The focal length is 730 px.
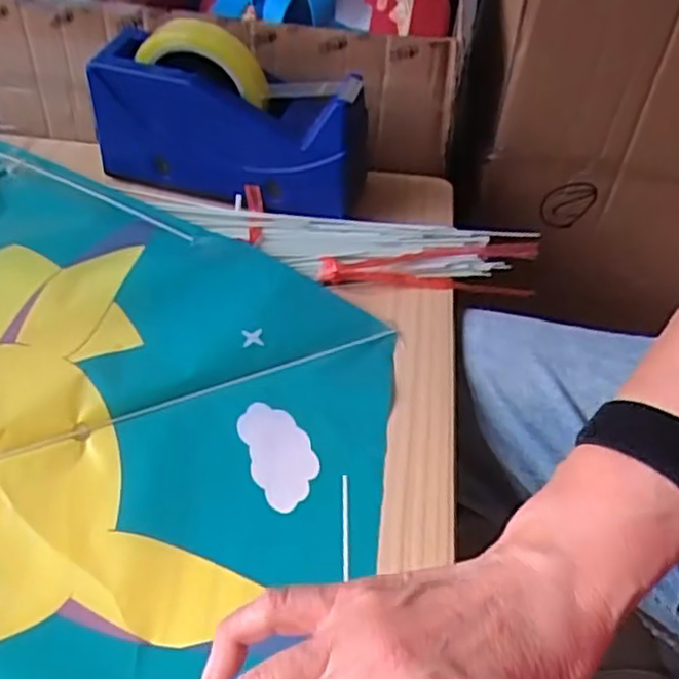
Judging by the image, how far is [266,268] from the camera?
0.509 metres

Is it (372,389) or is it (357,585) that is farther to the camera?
(372,389)

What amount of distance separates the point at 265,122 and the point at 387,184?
0.410 ft

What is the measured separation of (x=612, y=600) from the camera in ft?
0.804

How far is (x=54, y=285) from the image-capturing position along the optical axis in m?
0.493

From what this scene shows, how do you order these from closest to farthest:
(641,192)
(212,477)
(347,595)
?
(347,595), (212,477), (641,192)

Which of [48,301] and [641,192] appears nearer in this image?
[48,301]

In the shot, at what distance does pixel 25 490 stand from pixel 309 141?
296 millimetres

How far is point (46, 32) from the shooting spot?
60.6 cm

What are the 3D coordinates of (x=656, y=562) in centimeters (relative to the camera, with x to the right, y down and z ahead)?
(10.8, 7.6, 24.9)

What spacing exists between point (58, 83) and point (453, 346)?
0.421m

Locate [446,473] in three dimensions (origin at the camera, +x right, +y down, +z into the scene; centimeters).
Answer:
(6.1, 7.6, 41.4)

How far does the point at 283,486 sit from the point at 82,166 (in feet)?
1.269

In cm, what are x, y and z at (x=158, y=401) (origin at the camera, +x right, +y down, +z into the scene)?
(-11.0, 3.7, 43.9)

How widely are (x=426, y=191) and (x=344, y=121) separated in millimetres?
124

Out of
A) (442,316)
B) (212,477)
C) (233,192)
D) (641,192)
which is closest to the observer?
(212,477)

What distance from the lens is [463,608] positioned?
242 millimetres

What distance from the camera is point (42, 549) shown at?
37.3 cm

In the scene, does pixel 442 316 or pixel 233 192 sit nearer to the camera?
pixel 442 316

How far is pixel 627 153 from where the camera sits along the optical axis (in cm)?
61.8

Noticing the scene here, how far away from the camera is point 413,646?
0.226 meters

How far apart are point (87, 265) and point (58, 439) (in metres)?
0.140

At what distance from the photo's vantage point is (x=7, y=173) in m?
0.581
